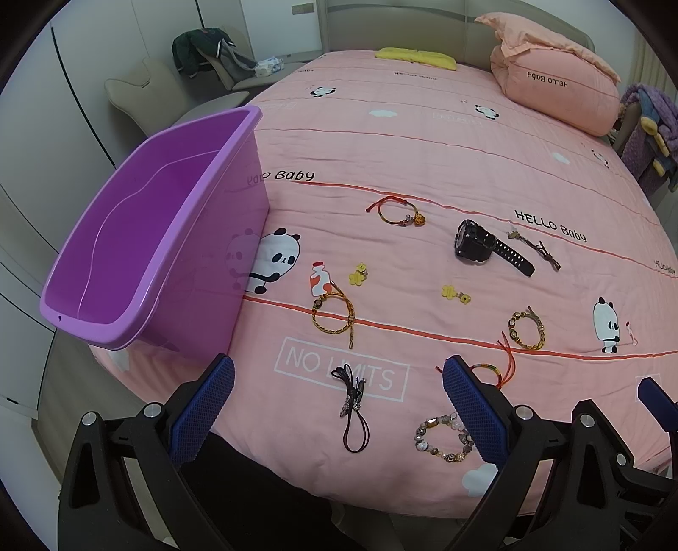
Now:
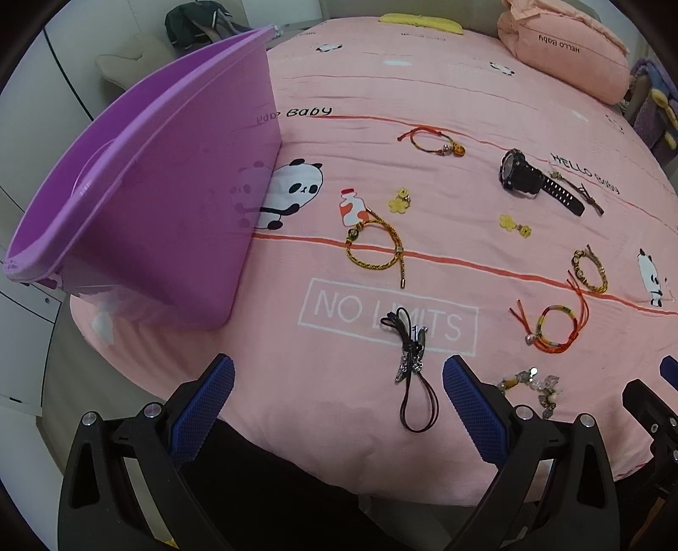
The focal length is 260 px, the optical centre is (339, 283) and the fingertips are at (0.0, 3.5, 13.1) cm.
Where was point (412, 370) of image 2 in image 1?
[353, 408]
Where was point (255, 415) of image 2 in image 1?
[242, 432]
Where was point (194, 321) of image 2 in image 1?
[200, 363]
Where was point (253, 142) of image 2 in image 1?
[244, 208]
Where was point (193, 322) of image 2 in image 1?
[199, 363]
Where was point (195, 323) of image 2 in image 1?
[200, 364]
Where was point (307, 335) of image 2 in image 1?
[280, 378]
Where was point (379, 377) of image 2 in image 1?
[329, 411]
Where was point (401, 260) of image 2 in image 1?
[351, 327]
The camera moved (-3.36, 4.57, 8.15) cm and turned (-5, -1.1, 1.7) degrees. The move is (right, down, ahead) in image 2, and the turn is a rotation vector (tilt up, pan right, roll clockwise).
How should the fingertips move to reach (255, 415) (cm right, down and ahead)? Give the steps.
Same point in image 1: (242, 432)
Lens distortion: too large to triangulate
Estimated depth: about 19.4 cm
Right of the camera: about -7.2 cm
Down from the camera: about 11.4 cm
Offset = (right, down, depth) - fingertips = (-7.2, 11.4, 19.4) - (0.0, 3.5, 13.1) = (-7.2, 7.9, 6.3) cm
If I closed now, would that point be between the fingertips? no
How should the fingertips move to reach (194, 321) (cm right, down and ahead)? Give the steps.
Same point in image 1: (200, 363)
Lens distortion: too large to triangulate
Estimated depth: about 19.6 cm
Right of the camera: about -12.4 cm
Down from the camera: about 3.2 cm
Offset = (right, down, depth) - fingertips = (-12.4, 3.2, 19.6) - (0.0, 3.5, 13.1) = (-12.4, -0.3, 6.5) cm
If I closed now, would that point be between the fingertips? no
